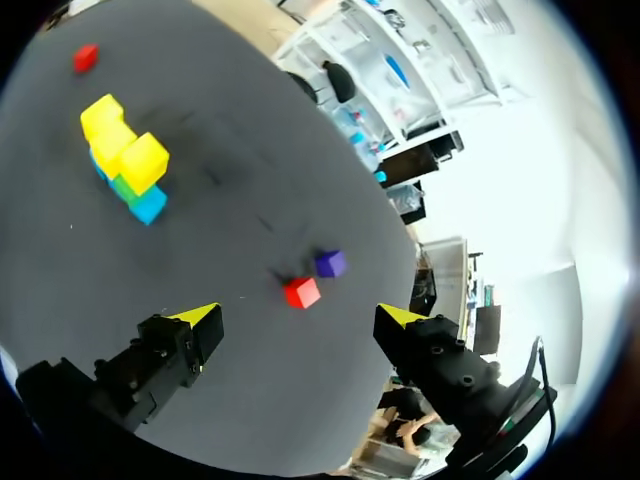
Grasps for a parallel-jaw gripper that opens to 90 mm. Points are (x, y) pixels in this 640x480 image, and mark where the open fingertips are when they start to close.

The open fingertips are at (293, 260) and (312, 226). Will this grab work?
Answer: No

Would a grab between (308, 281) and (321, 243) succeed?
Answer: No

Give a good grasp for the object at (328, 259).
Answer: [[319, 283], [333, 248]]

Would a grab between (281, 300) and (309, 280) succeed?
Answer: Yes

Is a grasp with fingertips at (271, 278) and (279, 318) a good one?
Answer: No

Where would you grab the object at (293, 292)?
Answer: [[281, 269], [312, 311]]

